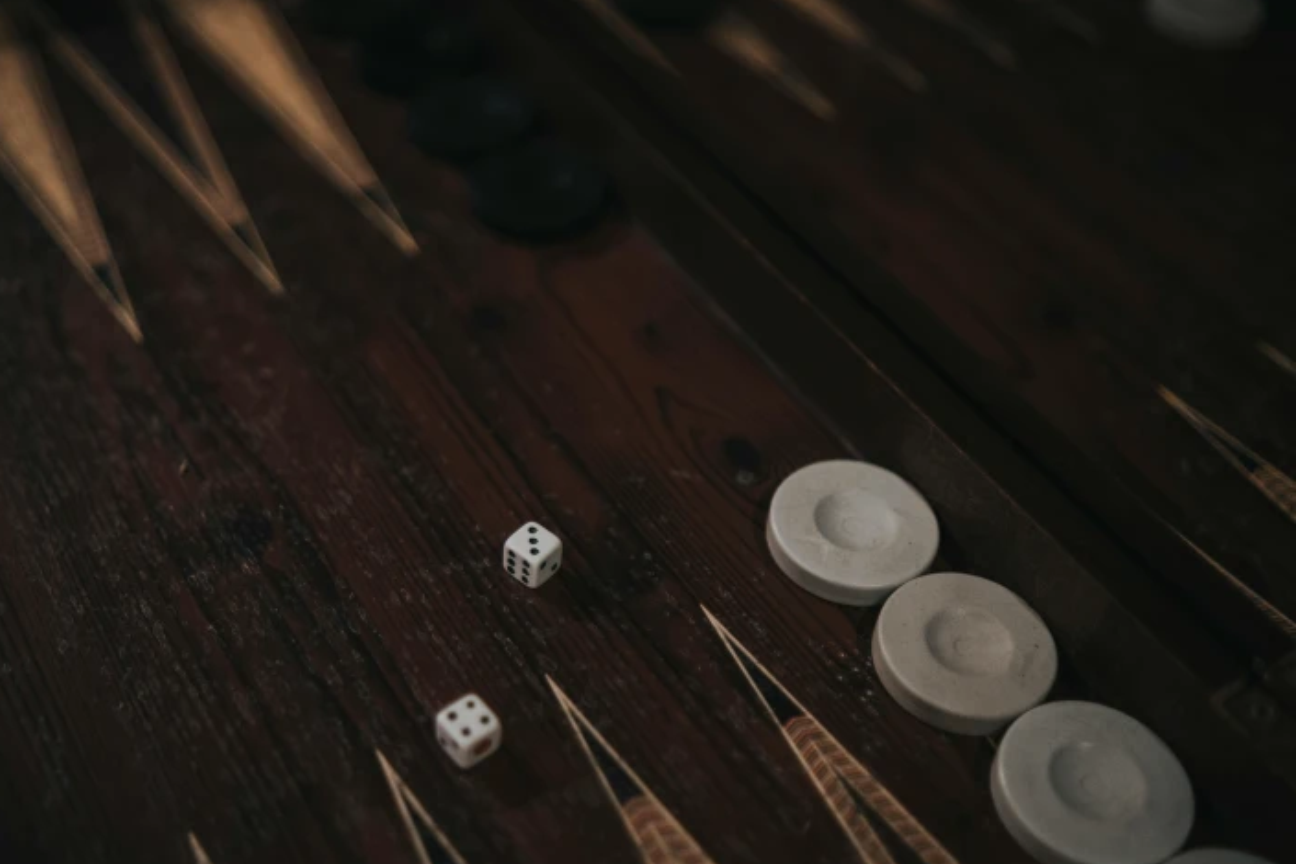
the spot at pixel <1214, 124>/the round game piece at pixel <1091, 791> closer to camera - The round game piece at pixel <1091, 791>
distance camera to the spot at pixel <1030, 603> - 31.9 cm
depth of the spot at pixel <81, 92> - 39.8 cm
